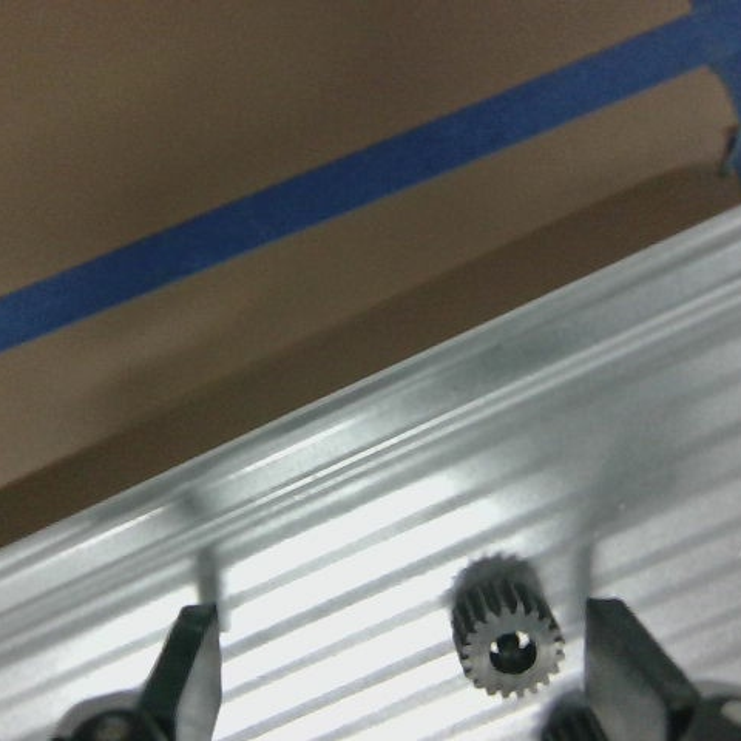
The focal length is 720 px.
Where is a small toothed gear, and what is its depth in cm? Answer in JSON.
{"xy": [505, 629], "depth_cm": 14.7}
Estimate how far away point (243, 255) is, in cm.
14.1
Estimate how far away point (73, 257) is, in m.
0.141
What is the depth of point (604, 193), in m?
0.140
